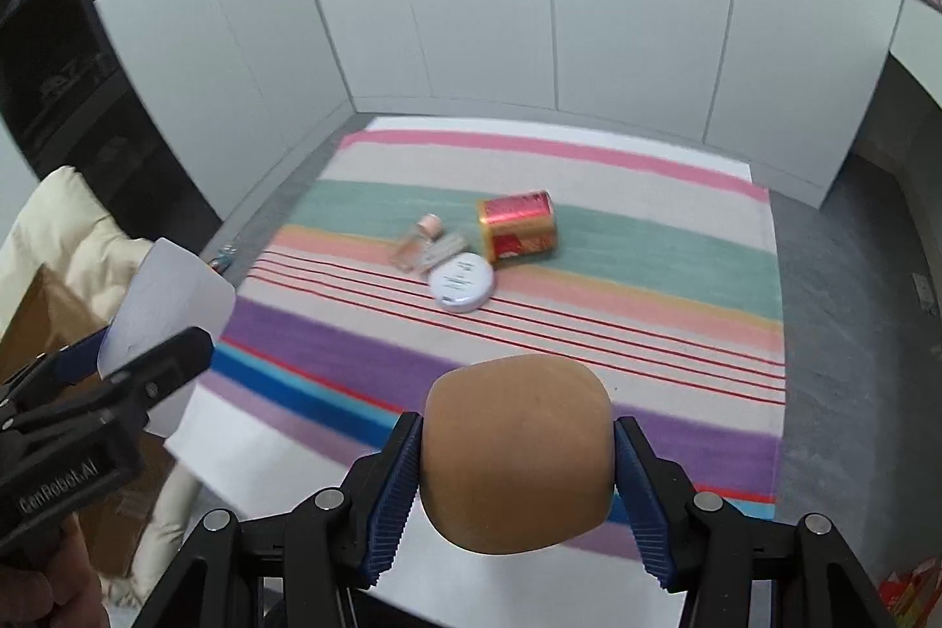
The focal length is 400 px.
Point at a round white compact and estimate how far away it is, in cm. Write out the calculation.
Position in the image: (459, 284)
Endpoints: (436, 299), (491, 267)
Apparent size = √((491 − 436)² + (299 − 267)²) = 64 px
Physical size ≈ 5.5 cm
Depth = focal length × physical size ÷ apparent size = 400 × 5.5 ÷ 64 = 34.4 cm
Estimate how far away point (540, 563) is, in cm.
23.6
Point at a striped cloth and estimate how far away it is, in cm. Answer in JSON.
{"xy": [658, 290], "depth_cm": 33.8}
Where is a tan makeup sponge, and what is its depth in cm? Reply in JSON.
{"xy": [517, 433], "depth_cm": 10.6}
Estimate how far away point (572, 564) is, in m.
0.233
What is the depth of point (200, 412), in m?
0.311
